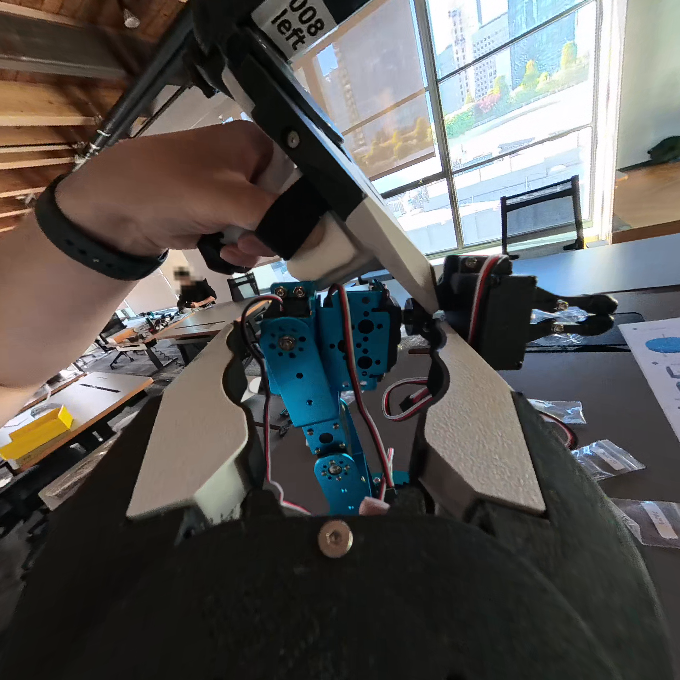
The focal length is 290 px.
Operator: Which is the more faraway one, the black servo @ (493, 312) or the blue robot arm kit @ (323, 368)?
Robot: Farther: the blue robot arm kit
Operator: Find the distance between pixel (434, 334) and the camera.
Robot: That's 12.2 cm.
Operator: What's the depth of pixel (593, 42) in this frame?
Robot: Depth: 218.4 cm.
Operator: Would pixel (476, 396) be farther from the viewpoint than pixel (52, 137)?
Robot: no
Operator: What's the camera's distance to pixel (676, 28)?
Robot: Roughly 164.0 cm.
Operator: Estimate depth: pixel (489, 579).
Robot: Roughly 4.5 cm from the viewpoint.
